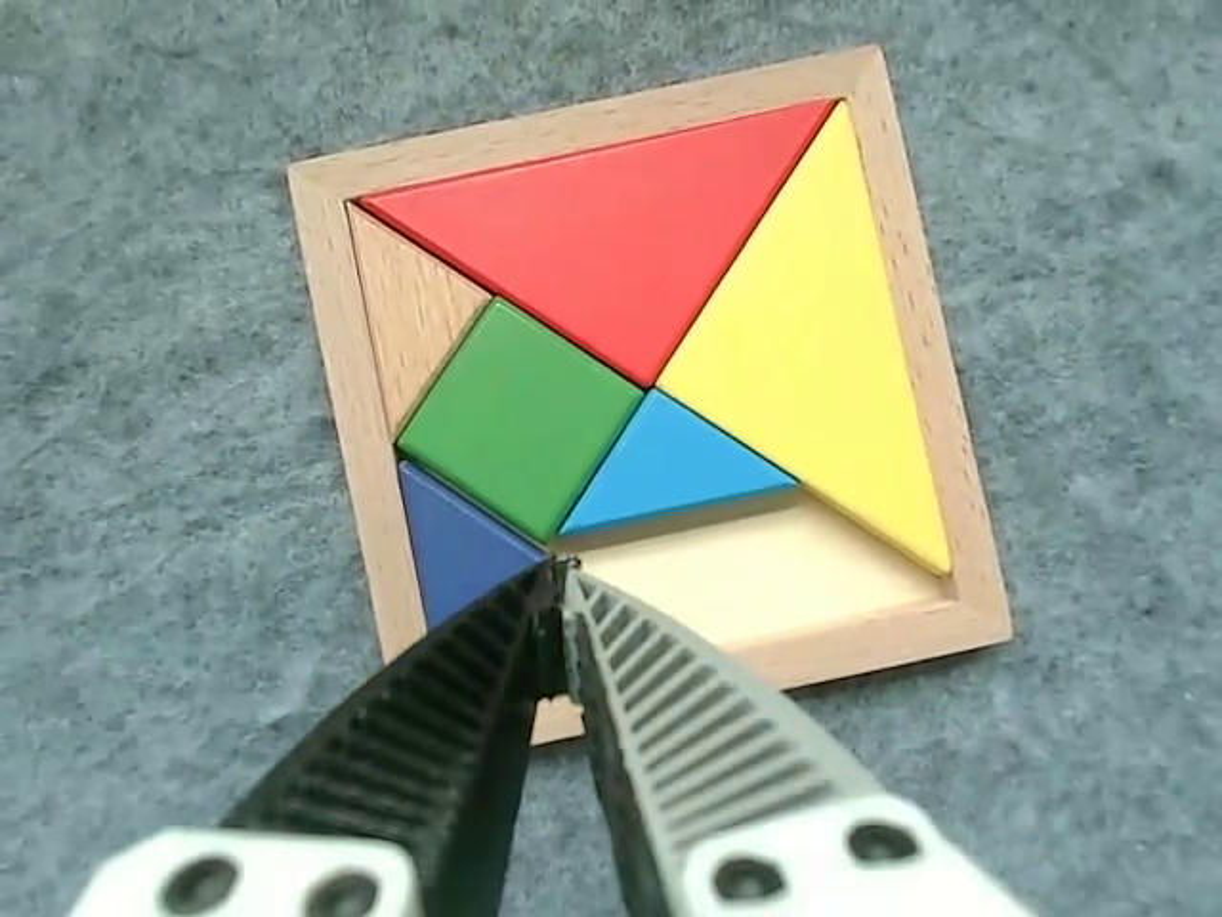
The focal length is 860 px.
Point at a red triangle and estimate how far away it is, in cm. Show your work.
Location: (611, 220)
Edges: (592, 150), (641, 384)
Apparent size = √((641 - 592)² + (384 - 150)²) = 239 px
Physical size ≈ 4.8 cm
Distance from the camera = focal length · physical size / apparent size = 860 · 4.8 / 239 = 17.3 cm
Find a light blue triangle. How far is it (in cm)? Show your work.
Location: (669, 469)
Edges: (652, 390), (680, 511)
Apparent size = √((680 - 652)² + (511 - 390)²) = 124 px
Physical size ≈ 2.4 cm
Distance from the camera = focal length · physical size / apparent size = 860 · 2.4 / 124 = 16.6 cm
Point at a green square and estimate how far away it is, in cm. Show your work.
Location: (520, 415)
Edges: (443, 370), (595, 469)
Apparent size = √((595 - 443)² + (469 - 370)²) = 181 px
Physical size ≈ 3.6 cm
Distance from the camera = focal length · physical size / apparent size = 860 · 3.6 / 181 = 17.1 cm
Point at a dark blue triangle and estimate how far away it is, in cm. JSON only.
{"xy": [455, 551], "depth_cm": 16.7}
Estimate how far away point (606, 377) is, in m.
0.168
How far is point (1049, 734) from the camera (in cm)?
17.3
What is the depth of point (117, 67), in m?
0.183
